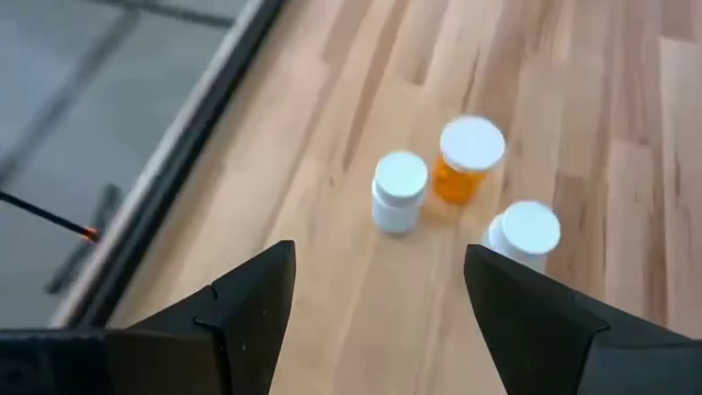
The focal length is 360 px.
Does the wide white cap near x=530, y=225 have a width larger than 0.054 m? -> No
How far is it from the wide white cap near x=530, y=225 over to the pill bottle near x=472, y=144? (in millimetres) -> 69 mm
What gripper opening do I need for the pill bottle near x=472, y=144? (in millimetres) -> 40 mm
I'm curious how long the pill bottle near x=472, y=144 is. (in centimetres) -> 7.5 cm
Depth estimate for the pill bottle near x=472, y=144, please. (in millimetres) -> 253 mm
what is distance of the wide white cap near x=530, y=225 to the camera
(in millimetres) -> 222 mm
